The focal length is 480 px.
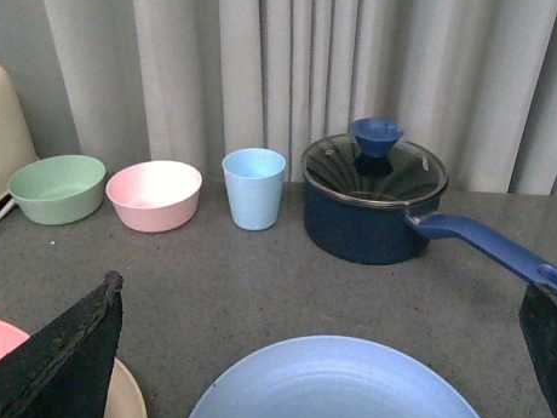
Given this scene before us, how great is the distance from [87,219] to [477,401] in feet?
1.584

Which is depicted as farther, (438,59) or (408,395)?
(438,59)

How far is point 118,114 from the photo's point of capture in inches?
27.41

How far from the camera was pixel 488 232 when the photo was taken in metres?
0.439

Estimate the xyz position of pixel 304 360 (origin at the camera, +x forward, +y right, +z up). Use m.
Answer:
(0.411, 0.022, -0.127)

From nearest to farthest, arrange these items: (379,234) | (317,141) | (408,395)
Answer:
(408,395), (379,234), (317,141)

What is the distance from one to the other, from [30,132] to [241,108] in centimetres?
33.8

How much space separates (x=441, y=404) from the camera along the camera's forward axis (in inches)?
14.88

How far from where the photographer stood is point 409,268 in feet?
1.793

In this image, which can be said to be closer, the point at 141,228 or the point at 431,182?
the point at 431,182

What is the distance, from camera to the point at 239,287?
1.688 feet

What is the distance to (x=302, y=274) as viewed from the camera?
53.4 centimetres

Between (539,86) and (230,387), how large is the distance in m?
0.531

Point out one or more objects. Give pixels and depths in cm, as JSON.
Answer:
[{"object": "light blue plate", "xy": [338, 412], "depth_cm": 38.5}]

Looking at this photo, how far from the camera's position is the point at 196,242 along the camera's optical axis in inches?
22.86

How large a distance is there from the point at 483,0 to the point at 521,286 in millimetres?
341

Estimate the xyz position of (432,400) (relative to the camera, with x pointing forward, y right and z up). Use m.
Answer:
(0.382, 0.121, -0.150)

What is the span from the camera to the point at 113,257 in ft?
1.814
